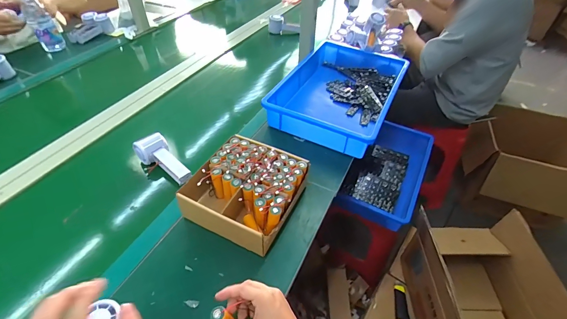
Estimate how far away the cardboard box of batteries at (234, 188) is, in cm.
58.7
